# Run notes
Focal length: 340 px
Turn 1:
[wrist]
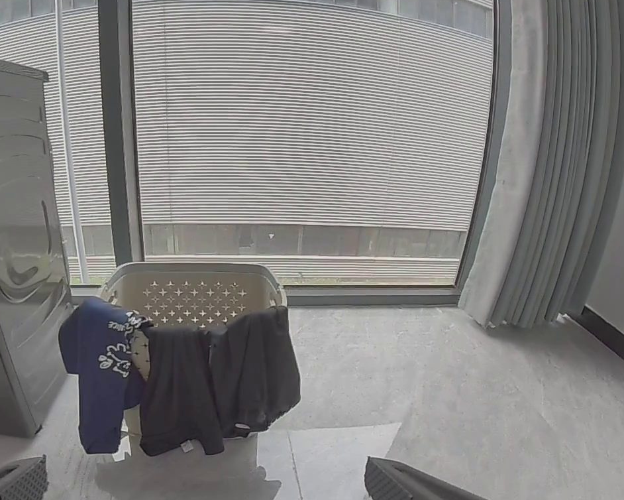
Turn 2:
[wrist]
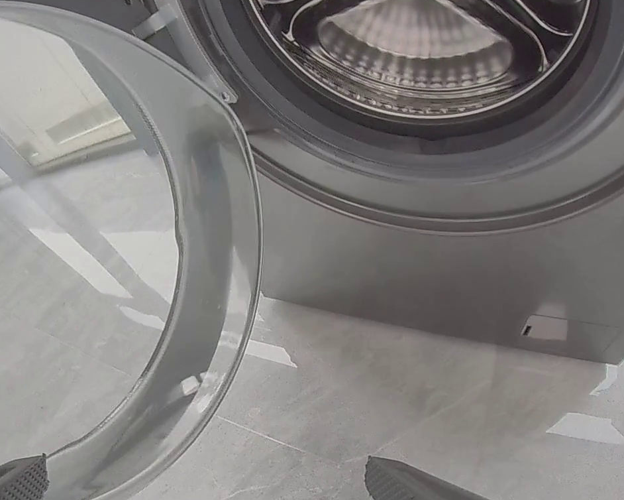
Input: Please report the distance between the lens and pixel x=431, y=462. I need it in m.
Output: Approx. 0.43 metres.
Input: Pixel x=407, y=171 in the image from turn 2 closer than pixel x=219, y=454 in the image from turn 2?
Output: Yes.
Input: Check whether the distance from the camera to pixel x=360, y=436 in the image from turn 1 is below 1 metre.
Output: Yes.
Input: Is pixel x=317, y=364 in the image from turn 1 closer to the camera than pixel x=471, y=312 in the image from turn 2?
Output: No.
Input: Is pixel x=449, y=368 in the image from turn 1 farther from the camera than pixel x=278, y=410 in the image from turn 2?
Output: Yes.
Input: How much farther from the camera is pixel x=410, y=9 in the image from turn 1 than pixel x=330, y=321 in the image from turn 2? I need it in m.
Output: 0.63 metres.
